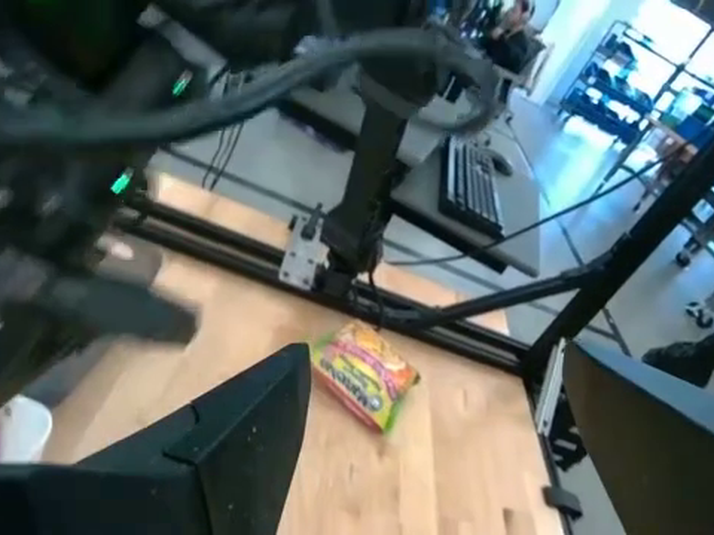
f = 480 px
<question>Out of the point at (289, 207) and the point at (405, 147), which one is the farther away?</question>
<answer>The point at (289, 207), it's more distant.</answer>
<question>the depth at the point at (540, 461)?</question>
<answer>Close to 0.669m.</answer>
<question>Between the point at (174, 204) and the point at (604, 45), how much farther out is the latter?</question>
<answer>Roughly 4.094m farther from the camera.</answer>
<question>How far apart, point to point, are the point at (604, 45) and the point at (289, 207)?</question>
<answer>4.224m or so.</answer>
